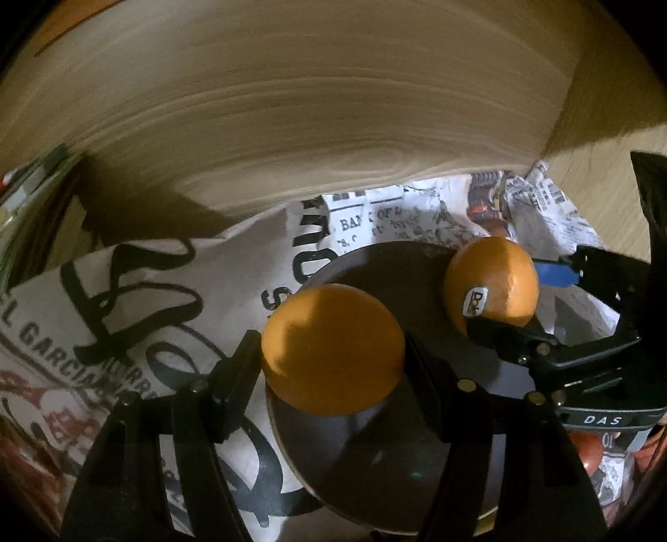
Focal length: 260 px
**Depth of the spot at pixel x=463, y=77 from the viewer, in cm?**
14.6 cm from the camera.

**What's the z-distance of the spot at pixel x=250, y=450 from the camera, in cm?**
I'd say 10.7 cm.

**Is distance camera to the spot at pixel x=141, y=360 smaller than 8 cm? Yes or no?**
no

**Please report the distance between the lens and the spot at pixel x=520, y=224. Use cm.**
Maybe 25.6 cm.

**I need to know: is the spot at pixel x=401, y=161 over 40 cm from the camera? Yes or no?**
no

